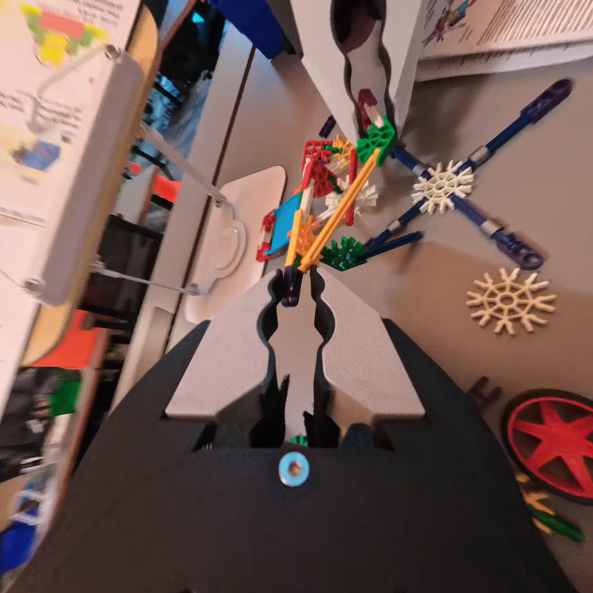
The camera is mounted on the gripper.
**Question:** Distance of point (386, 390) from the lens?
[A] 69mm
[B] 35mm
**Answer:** A

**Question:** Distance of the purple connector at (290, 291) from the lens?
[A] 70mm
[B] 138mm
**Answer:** B

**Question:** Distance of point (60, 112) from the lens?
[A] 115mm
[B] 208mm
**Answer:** B

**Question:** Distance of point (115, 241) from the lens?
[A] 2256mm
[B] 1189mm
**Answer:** B

